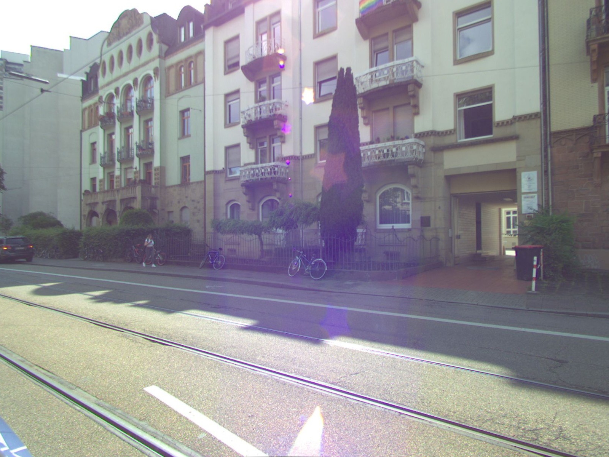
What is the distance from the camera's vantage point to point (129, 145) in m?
32.2

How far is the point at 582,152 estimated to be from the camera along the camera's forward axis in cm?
1397

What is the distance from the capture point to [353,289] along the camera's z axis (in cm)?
1128

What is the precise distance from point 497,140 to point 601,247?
5.13 m

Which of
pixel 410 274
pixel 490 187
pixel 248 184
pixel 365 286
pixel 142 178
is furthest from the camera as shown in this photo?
pixel 142 178

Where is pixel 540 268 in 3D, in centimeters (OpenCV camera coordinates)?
(711, 118, 1178)

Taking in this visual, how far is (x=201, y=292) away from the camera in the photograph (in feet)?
34.4

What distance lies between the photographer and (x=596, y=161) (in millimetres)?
13343

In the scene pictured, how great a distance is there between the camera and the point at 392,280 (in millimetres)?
12295

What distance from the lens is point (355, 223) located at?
13.5 metres

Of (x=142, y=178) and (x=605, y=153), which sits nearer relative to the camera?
(x=605, y=153)

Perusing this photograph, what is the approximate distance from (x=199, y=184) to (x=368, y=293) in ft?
63.0

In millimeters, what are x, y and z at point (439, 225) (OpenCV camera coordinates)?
(5806, -138, 16714)

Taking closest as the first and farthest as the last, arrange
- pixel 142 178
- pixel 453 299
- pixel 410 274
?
pixel 453 299
pixel 410 274
pixel 142 178

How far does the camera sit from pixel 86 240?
24069 millimetres

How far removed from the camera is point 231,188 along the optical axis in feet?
81.7

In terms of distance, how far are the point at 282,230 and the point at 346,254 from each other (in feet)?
16.9

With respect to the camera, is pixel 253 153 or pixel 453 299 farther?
pixel 253 153

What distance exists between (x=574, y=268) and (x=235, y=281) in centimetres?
1093

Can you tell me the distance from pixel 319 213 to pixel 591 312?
8940 millimetres

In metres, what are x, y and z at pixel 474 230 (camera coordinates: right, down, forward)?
(9.11, 0.10, 20.84)

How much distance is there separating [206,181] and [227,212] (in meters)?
2.69

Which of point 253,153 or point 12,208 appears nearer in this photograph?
point 253,153
